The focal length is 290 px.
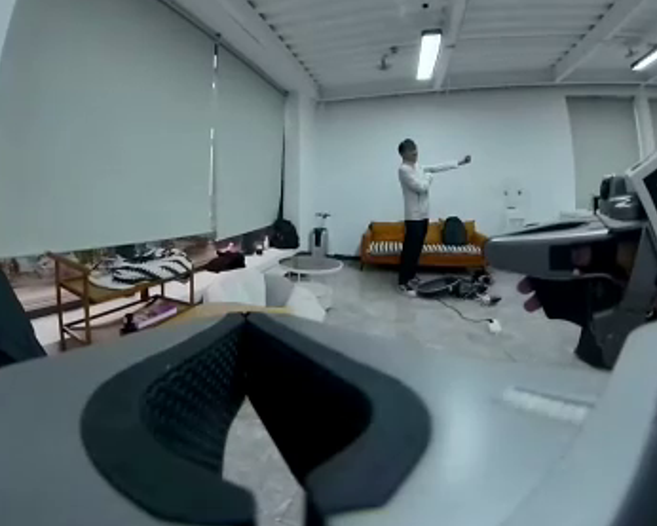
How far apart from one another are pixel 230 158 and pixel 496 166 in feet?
13.17

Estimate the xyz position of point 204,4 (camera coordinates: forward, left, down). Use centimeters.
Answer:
(148.6, 87.2, -199.4)

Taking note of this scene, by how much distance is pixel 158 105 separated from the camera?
1474 mm

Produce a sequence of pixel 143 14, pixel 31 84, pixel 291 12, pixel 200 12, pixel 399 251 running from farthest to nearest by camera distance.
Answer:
pixel 399 251, pixel 291 12, pixel 200 12, pixel 143 14, pixel 31 84

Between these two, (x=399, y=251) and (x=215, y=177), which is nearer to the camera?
(x=215, y=177)

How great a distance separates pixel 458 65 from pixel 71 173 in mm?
4733

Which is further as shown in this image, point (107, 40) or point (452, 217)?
point (452, 217)

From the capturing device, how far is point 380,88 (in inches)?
162.55

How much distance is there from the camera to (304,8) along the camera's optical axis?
2.04 meters

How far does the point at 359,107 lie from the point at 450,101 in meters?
1.49

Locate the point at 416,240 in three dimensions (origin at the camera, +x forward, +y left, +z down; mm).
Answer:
(3323, -987, -227)

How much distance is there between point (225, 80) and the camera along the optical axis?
2.15 meters

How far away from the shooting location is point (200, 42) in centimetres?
171.8

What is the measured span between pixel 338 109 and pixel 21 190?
4.65 meters

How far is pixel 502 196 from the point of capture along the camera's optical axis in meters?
4.33

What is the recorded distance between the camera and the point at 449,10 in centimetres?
206.6

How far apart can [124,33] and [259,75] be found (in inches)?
78.47

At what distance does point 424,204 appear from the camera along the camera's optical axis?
10.544 ft

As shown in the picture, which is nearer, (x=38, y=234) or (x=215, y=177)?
(x=38, y=234)

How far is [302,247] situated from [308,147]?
5.033 ft

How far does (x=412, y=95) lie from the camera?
166.13 inches

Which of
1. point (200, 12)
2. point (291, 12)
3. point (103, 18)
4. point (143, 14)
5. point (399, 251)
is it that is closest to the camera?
point (103, 18)

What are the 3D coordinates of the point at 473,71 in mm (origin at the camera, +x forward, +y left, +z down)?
(3714, -2396, -2669)
